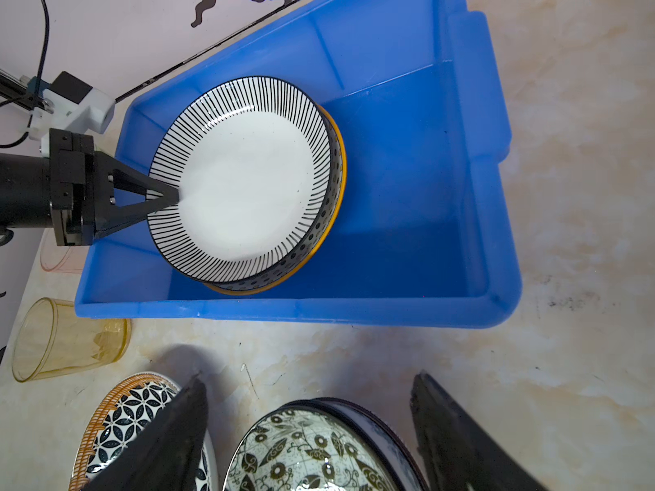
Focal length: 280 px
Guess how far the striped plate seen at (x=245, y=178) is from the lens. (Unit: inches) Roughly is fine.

12 inches

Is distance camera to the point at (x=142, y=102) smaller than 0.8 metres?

yes

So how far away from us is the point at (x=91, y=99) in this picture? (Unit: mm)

254 millimetres

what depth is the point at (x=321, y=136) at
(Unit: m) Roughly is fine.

0.26 metres

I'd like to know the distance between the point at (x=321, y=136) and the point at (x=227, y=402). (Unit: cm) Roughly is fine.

26 centimetres

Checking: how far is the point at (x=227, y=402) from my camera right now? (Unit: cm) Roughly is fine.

27 centimetres

